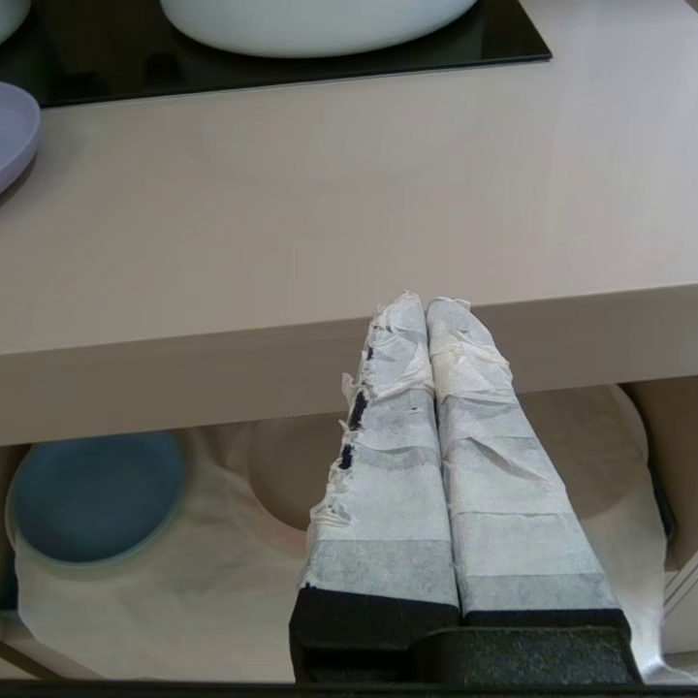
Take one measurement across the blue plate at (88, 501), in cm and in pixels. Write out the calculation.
True span ≈ 19.7 cm
Opposite edges: (11, 509), (182, 492)
Span in the image = sqrt((182 - 11)^2 + (509 - 492)^2) = 172 px
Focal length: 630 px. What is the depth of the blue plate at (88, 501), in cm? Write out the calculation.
Depth = focal length * true span / span in the image = 630 * 19.7 / 172 = 72.2 cm
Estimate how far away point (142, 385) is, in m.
0.369
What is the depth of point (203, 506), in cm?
73.2
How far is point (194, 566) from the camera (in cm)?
69.8
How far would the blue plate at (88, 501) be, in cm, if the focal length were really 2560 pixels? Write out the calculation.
Depth = focal length * true span / span in the image = 2560 * 19.7 / 172 = 293.2 cm
